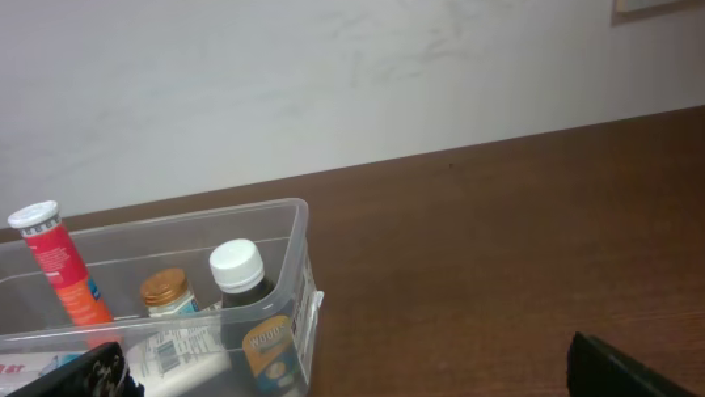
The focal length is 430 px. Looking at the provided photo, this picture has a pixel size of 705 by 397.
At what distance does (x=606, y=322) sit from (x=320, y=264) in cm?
24.8

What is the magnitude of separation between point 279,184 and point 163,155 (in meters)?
0.183

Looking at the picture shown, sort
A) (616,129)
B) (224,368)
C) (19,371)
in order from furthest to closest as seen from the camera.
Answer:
1. (616,129)
2. (19,371)
3. (224,368)

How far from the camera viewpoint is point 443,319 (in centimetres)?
33.7

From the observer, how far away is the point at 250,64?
1.882 ft

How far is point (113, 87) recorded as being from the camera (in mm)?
581

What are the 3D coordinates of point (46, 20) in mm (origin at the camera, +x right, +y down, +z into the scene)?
(-402, -234, 538)

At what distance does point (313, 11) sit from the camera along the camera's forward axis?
54.6 cm

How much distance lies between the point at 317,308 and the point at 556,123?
0.464 metres

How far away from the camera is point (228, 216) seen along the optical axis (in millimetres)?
350

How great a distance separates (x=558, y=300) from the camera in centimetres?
33.3

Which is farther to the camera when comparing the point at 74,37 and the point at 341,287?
the point at 74,37

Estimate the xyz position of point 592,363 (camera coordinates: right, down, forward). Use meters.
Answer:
(0.045, 0.031, 0.081)

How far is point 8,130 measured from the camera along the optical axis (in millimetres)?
605

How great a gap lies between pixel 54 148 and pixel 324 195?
1.392 feet

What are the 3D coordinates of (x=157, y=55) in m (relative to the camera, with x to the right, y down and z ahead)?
(-0.264, -0.193, 0.564)

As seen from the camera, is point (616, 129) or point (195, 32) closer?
point (195, 32)

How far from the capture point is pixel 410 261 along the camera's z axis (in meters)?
0.409

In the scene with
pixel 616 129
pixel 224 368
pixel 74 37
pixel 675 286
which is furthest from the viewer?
pixel 616 129

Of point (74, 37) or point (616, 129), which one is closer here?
point (74, 37)

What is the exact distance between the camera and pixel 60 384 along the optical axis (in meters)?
0.070

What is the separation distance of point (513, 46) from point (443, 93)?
10.5 centimetres

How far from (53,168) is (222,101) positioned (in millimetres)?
298
